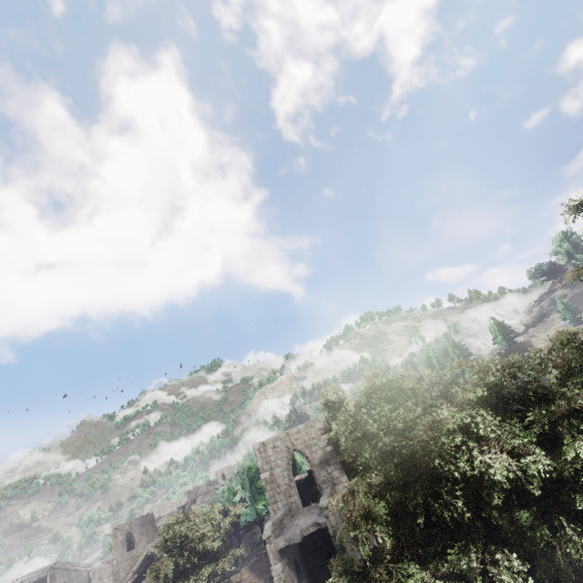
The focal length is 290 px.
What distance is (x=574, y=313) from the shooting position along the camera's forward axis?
188ft

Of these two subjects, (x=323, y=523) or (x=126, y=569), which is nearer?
(x=323, y=523)

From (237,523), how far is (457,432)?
35.6 m

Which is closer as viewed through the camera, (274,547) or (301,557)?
(274,547)

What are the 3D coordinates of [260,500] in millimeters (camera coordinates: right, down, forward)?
(-3221, 22065, 30766)

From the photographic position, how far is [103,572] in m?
49.8

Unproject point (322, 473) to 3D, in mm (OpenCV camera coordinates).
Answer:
(2301, 13306, 21344)

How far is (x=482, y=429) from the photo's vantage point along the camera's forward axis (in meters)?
8.14

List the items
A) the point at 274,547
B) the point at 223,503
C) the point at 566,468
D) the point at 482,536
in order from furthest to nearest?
the point at 223,503
the point at 274,547
the point at 482,536
the point at 566,468

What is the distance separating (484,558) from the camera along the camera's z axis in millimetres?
8492

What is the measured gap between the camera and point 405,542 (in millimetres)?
10477

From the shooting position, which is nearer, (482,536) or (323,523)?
(482,536)

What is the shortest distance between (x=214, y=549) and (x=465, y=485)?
19030 millimetres

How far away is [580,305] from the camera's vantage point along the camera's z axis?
246ft

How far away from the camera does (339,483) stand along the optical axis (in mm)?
20906

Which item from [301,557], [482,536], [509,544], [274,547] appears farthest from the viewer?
[301,557]

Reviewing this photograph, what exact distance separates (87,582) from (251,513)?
50205 millimetres

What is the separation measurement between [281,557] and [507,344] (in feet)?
191

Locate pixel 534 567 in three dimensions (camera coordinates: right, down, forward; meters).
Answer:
(7.61, 8.63, 9.13)

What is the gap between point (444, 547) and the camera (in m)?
9.44

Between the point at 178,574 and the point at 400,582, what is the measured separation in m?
18.7

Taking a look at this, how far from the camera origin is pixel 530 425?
8.88 m

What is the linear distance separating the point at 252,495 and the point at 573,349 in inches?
1285
